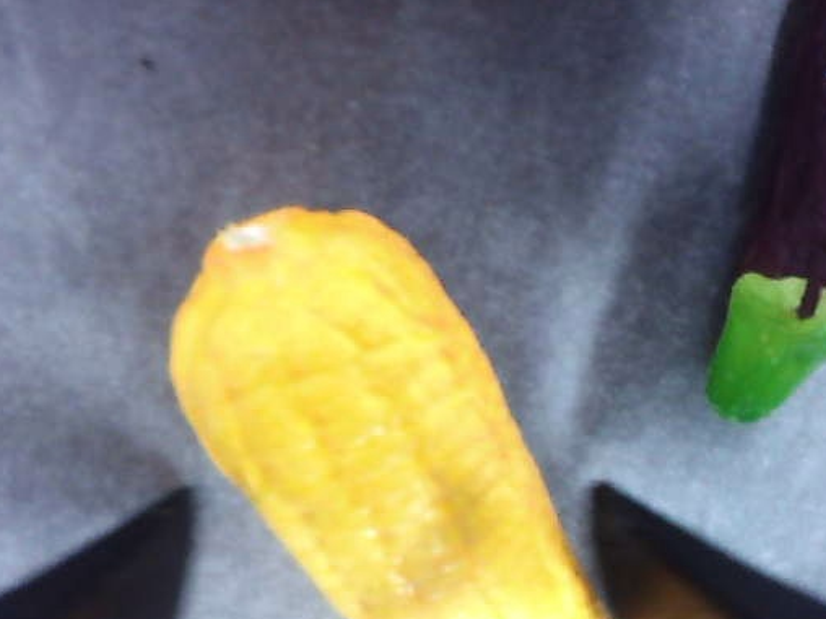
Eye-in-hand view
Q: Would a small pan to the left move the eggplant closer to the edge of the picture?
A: yes
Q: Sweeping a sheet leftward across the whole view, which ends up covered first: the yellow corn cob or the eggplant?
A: the eggplant
